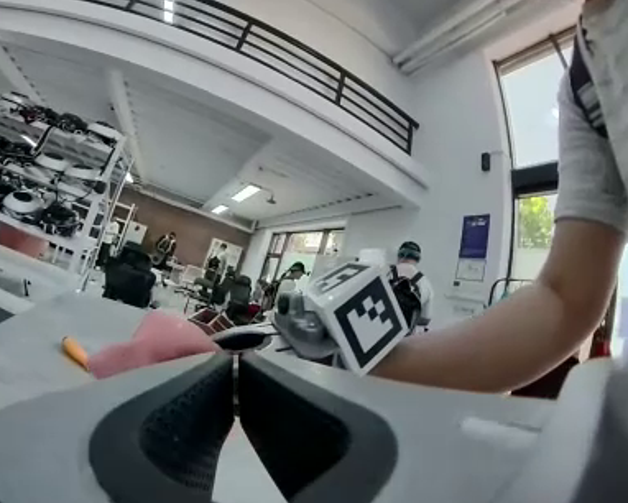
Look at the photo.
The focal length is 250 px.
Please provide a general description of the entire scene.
The photo shows a bright, high-ceilinged indoor workspace with an upper level bordered by a dark railing, shelves of equipment on the left and several people in the background. In the foreground, dark gripper fingers extend over a pale tabletop, near a pink item and a device bearing black-and-white square markers. A person's bare forearm reaches in from the right.
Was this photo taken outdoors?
No, it was taken indoors.
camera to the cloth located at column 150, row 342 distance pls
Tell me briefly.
About 0.5 ft.
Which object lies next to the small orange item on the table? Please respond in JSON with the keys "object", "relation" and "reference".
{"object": "pink item", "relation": "next to", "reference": "small orange item"}
